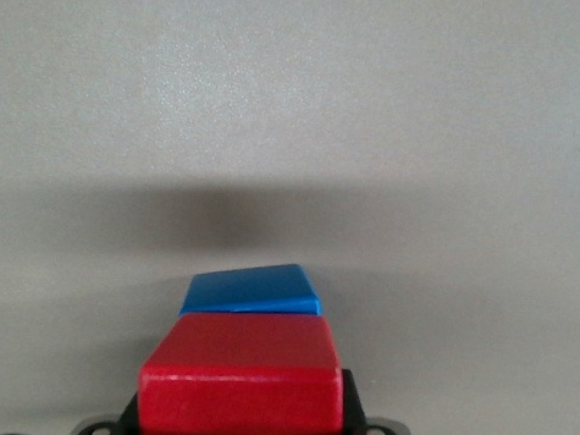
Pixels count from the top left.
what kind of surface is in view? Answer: It's a plain, smooth light grey surface with some shadows on it.
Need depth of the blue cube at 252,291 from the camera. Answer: around 7.2 inches
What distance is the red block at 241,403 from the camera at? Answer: around 4.7 inches
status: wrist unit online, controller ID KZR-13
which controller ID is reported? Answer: The reported controller ID is KZR-13.
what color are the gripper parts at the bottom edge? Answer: Black
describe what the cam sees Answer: A red block and a blue block sit close together at the bottom of the view, with black gripper parts beside them and a plain grey surface behind.
